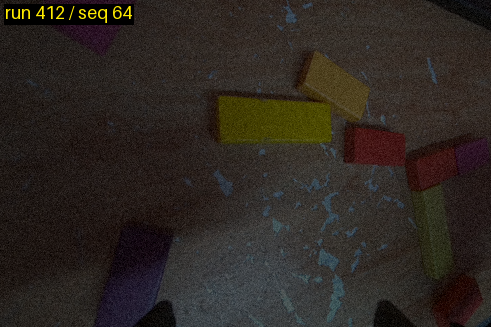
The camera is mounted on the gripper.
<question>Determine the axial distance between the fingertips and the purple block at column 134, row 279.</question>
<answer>roughly 35 mm</answer>
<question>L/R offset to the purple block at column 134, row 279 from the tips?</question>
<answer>82 mm left</answer>
